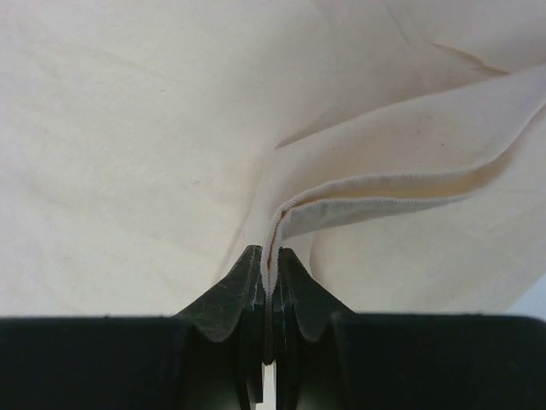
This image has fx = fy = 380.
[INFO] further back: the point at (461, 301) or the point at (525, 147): the point at (461, 301)
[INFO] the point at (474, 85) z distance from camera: 0.184 m
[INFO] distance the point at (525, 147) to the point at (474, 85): 0.047 m
